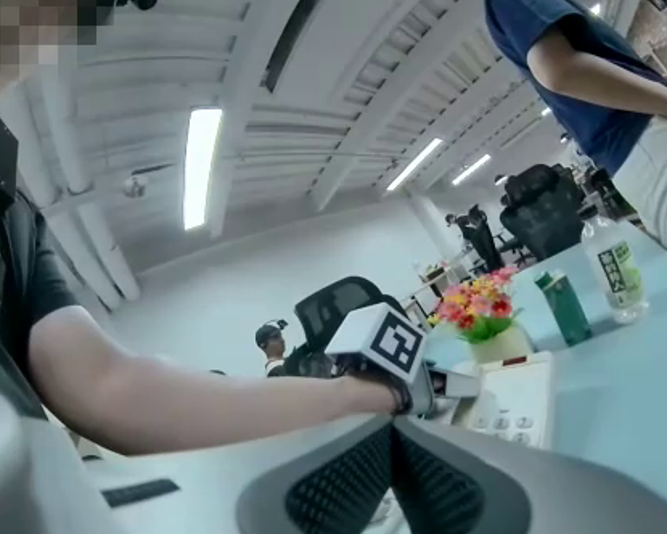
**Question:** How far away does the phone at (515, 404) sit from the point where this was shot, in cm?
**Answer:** It's roughly 19.8cm from the lens.

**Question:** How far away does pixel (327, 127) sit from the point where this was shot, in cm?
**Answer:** It's roughly 287.8cm from the lens.

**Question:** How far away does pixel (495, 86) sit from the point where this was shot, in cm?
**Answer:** It's roughly 269.8cm from the lens.

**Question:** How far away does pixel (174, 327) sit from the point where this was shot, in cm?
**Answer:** It's roughly 253.0cm from the lens.

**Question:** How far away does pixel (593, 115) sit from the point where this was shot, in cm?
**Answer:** It's roughly 28.0cm from the lens.

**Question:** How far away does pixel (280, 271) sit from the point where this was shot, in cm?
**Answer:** It's roughly 326.3cm from the lens.

